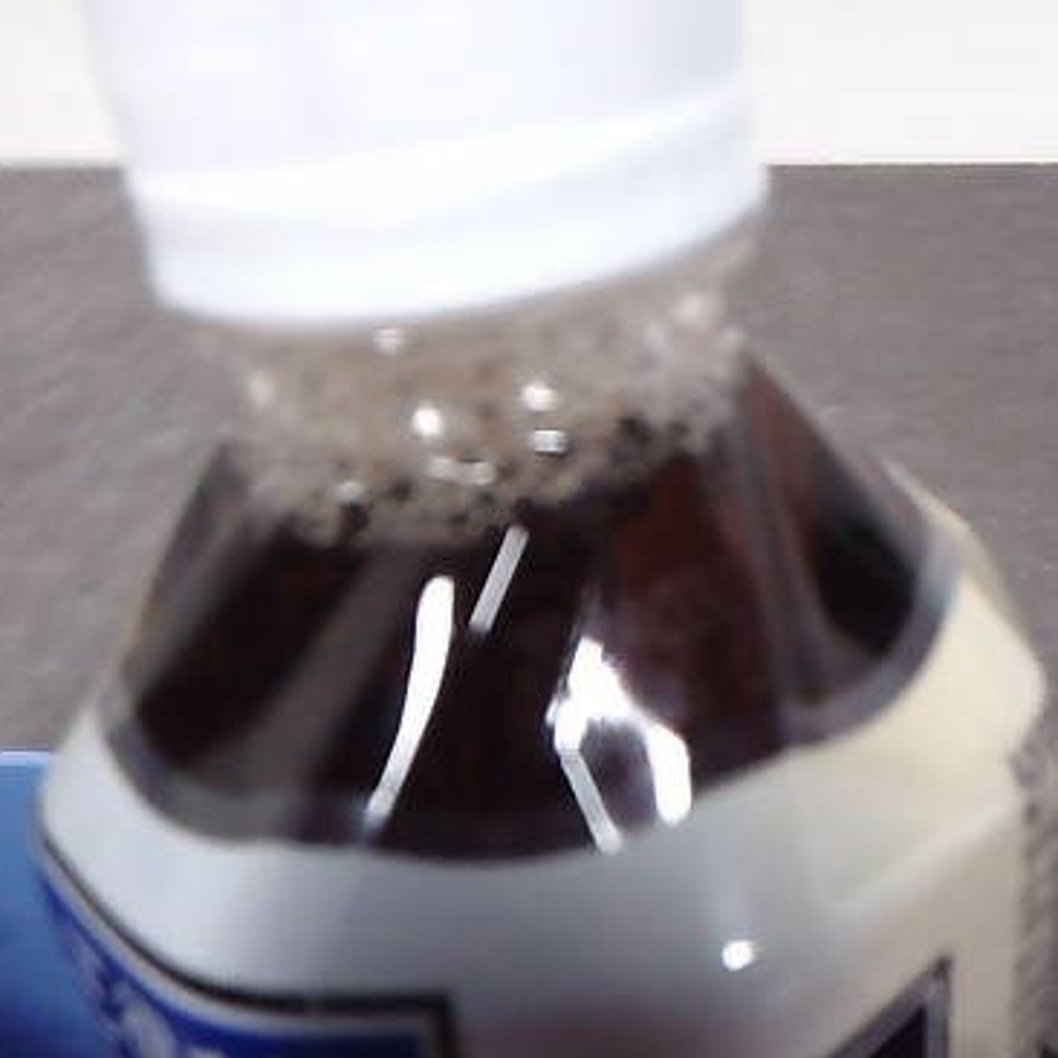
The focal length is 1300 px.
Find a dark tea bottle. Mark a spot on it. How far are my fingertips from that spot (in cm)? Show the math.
Where the fingertips would meet: pixel (637, 1002), depth: about 12.3 cm
Dark tea bottle: pixel (550, 865), depth: about 5.5 cm
Ahead = object depth - fingertip depth = 5.5 - 12.3 = -6.8 cm
Right of the fingertips: about -0.4 cm
Down from the fingertips: about -2.2 cm
Straight-line distance = sqrt(ahead^2 + right^2 + down^2) = sqrt((-6.8)^2 + (-0.4)^2 + (-2.2)^2) = 7.2 cm
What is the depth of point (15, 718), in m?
0.363
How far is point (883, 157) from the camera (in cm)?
54.5
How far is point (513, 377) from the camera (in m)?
0.062
